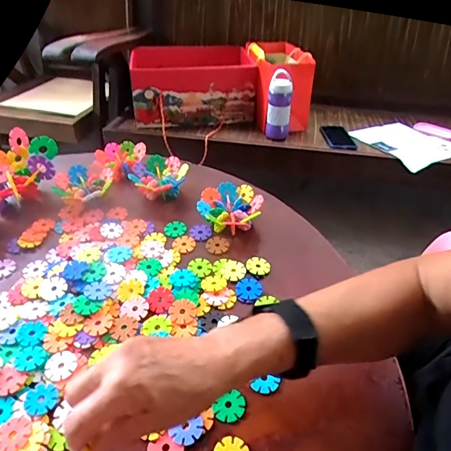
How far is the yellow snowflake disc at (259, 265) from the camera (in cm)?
51.3
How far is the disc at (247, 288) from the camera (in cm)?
48.3
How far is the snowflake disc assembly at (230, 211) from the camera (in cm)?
56.8
